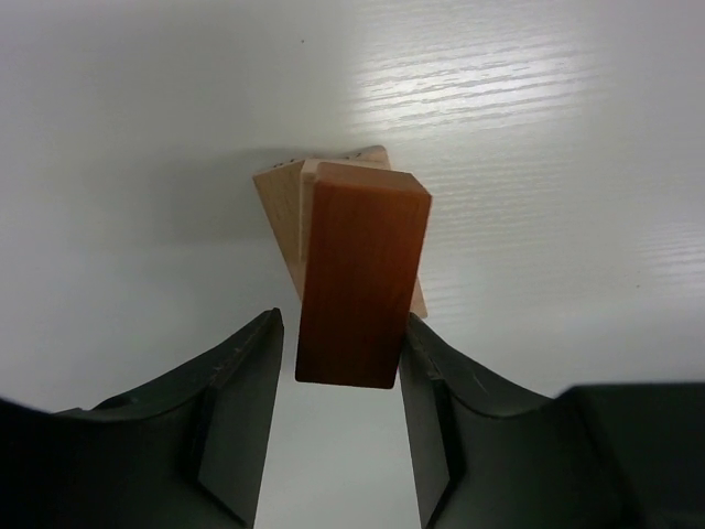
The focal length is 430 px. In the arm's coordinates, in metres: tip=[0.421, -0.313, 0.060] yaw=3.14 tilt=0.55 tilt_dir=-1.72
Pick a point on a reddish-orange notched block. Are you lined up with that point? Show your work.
Reddish-orange notched block: pixel (370, 212)
Spot straight below the gripper: (337, 318)
Gap right in the image ≈ 0.008 m
Gap up in the image ≈ 0.043 m
Image right, in the arm's axes = (cos(yaw), sin(yaw)) = (cos(3.14), sin(3.14)) = (-1.000, 0.002)
Image up, in the arm's axes = (-sin(yaw), cos(yaw)) = (-0.002, -1.000)
Move = gap right × image right + gap up × image up = 0.008 × (-1.000, 0.002) + 0.043 × (-0.002, -1.000) = (-0.008, -0.043) m
Target = tip + move = (0.421, -0.313) + (-0.008, -0.043) = (0.413, -0.356) m
Length of the move = √((-0.008)² + (-0.043)²) = 0.044 m
Lined up (within 0.02 m)? 0.044 ≥ 0.02, so no
